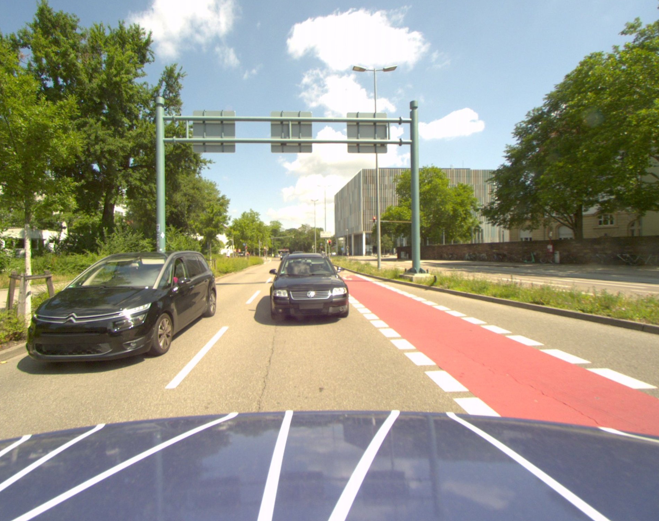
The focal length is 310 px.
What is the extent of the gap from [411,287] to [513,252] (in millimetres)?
29706

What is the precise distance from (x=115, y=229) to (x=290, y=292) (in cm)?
1982

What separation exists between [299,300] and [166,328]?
2.56m

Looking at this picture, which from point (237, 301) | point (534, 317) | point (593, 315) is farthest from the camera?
point (237, 301)

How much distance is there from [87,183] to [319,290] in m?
22.1

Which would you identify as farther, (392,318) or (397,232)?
(397,232)

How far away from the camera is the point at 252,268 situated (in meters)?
30.5

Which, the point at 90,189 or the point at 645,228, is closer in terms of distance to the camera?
the point at 90,189

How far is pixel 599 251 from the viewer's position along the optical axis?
29.4 m

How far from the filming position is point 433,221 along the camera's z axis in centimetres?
5345

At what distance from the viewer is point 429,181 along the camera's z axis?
5574 centimetres

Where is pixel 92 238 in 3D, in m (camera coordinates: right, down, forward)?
(-17.19, -1.56, 20.56)

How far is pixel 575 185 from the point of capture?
2518 centimetres

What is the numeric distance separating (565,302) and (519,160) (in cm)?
2842

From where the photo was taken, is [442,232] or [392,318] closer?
[392,318]

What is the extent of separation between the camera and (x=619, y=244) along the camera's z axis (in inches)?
1105

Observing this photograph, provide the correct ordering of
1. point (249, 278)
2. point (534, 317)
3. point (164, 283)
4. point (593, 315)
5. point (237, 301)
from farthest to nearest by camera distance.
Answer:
point (249, 278), point (237, 301), point (534, 317), point (593, 315), point (164, 283)

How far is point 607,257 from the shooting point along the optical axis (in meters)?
28.5

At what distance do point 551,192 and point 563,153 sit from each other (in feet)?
12.1

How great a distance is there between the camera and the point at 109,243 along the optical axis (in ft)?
61.0

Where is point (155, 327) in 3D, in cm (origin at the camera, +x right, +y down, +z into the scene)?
(-260, 99, 435)

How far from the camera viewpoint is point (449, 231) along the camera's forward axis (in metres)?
58.2

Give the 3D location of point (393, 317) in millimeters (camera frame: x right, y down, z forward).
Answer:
(1415, 1346, 7721)
